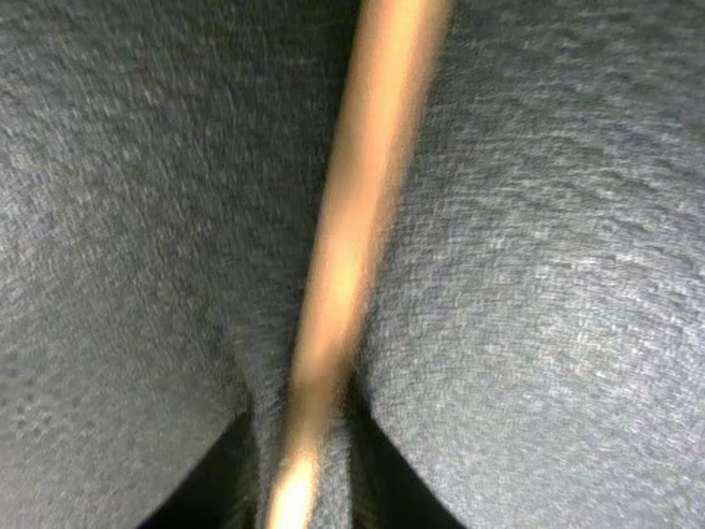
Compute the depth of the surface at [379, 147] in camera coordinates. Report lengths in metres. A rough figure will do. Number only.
0.06
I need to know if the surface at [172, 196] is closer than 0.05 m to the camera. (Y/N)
N
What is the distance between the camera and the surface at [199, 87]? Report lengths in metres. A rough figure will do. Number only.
0.06
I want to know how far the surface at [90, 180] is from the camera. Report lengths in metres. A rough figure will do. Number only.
0.07
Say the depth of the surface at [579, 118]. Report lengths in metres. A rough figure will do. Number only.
0.07
